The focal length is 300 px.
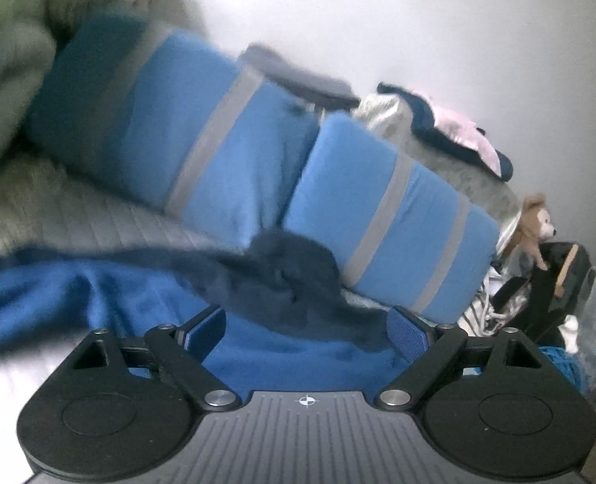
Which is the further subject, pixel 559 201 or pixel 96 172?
pixel 559 201

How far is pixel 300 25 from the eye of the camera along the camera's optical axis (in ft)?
2.283

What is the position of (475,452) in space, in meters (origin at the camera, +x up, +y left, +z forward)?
(-0.040, -0.033, 0.037)

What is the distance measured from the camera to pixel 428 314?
696 mm

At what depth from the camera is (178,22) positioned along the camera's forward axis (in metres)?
0.649

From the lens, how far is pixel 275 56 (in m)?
0.679

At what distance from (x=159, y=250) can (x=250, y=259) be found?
0.472 ft

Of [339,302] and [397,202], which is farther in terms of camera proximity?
[397,202]

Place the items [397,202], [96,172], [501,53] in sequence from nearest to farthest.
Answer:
1. [96,172]
2. [397,202]
3. [501,53]

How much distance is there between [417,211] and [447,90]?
1.715 feet

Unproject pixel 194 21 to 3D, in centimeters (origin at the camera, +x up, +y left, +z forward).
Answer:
(65.4, 31.5, 65.6)

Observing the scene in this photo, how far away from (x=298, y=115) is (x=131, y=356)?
1.828 feet

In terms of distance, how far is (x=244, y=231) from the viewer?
546 mm

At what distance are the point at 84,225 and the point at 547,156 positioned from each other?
1537 millimetres

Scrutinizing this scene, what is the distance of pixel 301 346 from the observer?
0.397 m

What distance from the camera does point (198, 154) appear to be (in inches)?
19.20

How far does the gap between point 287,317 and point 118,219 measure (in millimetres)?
331

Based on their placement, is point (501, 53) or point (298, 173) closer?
point (298, 173)

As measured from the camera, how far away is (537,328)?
0.591 meters

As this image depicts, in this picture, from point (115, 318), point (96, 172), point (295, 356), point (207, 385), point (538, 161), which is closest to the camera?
point (207, 385)

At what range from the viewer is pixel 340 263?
610 millimetres

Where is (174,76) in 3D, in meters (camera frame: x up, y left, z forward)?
(0.296, 0.225, 0.436)

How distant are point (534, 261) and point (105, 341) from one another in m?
1.070
